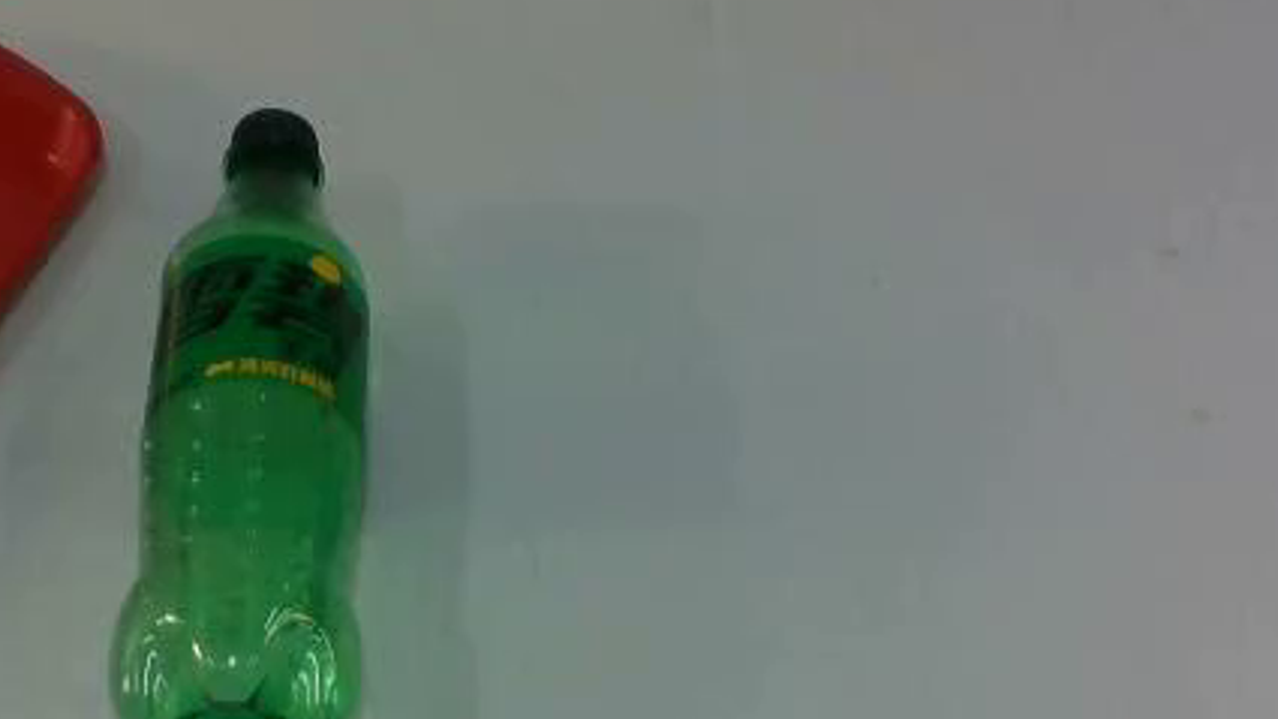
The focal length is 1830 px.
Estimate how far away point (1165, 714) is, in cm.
47.7
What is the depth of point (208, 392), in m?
0.481
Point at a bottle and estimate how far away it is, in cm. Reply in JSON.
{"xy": [239, 660], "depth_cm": 44.0}
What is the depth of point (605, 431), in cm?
54.9
